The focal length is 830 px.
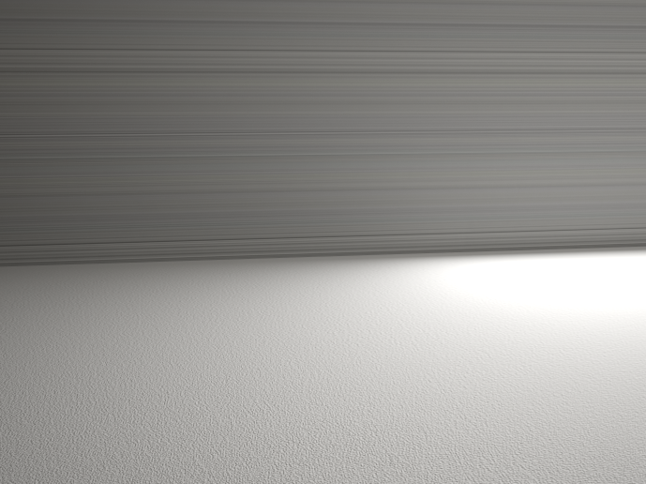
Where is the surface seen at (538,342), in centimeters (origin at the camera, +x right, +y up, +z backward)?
(68, -32, -259)

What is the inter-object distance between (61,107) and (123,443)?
2.20m

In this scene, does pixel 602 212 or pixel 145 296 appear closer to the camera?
pixel 145 296

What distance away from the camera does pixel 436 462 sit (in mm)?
1778

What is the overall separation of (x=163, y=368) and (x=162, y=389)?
18 centimetres

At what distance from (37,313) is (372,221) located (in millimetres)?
1607

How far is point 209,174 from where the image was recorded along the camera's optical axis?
3.84 m

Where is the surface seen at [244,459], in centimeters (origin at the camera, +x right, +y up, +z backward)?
(-17, -47, -182)

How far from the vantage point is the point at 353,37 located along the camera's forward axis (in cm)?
379

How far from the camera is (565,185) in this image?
4024mm

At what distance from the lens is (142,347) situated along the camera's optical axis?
103 inches

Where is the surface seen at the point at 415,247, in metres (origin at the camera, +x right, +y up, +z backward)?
(0.45, -0.02, -4.00)

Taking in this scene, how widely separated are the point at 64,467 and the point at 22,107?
91.2 inches

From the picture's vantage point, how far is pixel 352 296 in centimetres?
319

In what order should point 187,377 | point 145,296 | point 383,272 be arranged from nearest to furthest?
point 187,377 → point 145,296 → point 383,272

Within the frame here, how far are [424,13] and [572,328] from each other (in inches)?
69.3

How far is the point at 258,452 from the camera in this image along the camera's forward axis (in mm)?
1849

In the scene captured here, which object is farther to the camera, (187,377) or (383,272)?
(383,272)

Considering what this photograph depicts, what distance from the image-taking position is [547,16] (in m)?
3.86

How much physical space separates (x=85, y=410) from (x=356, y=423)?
681 mm

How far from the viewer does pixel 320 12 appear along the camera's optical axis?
3.76 metres

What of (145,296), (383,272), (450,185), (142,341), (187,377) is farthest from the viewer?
(450,185)

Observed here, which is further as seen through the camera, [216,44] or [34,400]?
[216,44]
